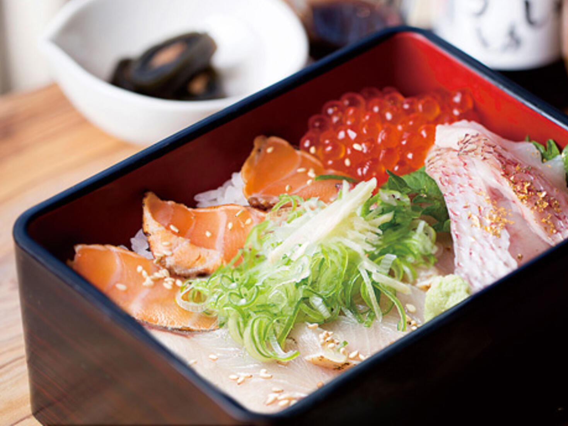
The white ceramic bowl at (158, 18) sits 0.588m from the camera.
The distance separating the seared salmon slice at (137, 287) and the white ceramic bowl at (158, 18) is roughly 0.166m.
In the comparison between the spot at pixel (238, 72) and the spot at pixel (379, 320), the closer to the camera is the spot at pixel (379, 320).
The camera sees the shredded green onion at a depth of 0.443m.
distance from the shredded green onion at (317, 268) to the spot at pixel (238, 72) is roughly 0.159m
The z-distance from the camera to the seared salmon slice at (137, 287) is 0.447m.
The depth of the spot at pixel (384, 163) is 0.482m.
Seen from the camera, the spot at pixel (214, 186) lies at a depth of 0.483m.
